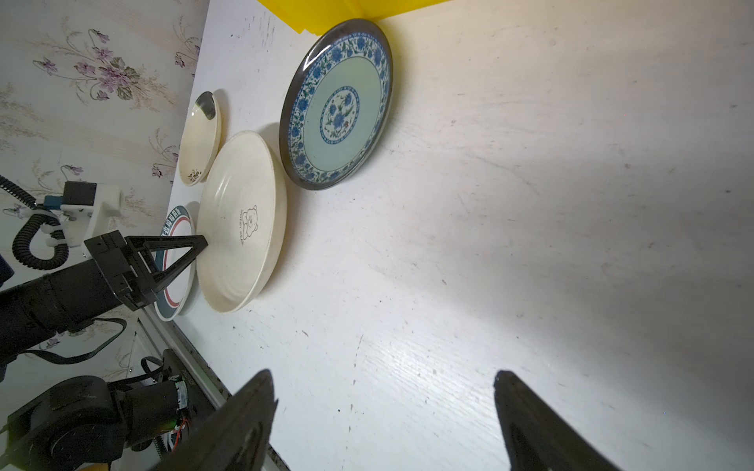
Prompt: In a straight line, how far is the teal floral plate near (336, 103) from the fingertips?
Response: Approximately 24.6cm

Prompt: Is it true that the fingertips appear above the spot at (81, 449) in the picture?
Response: Yes

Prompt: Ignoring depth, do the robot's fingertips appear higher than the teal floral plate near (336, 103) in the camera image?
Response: No

